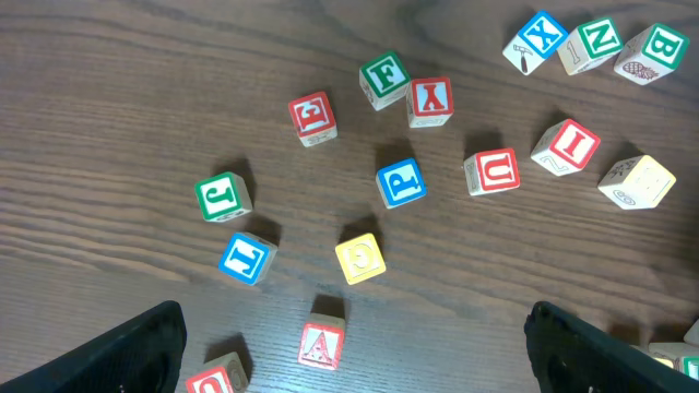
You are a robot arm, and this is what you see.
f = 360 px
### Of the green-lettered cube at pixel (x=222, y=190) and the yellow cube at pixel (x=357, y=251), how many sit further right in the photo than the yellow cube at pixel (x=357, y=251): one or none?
none

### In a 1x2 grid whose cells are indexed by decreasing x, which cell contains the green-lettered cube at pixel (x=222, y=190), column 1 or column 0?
column 1

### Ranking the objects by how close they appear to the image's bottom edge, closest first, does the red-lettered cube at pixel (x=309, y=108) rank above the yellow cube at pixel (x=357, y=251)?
no

